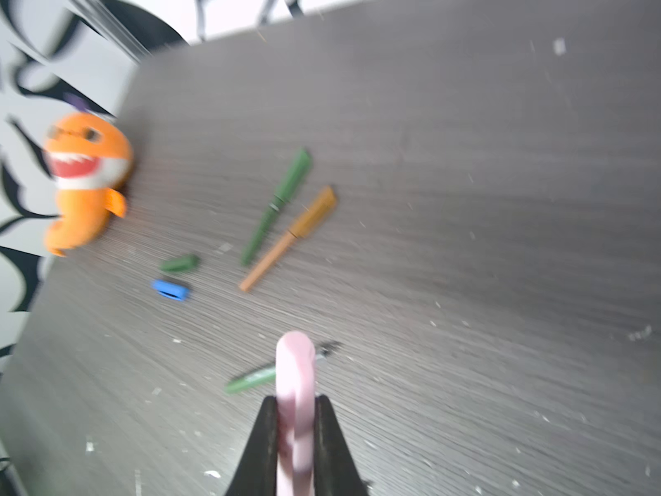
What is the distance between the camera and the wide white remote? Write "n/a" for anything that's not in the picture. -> n/a
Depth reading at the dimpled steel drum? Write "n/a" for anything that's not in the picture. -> n/a
Point to the loose green cap. Write "n/a" for anything that's not in the picture. -> (179, 263)
Do you see a capped orange pen anywhere? (yes/no) -> yes
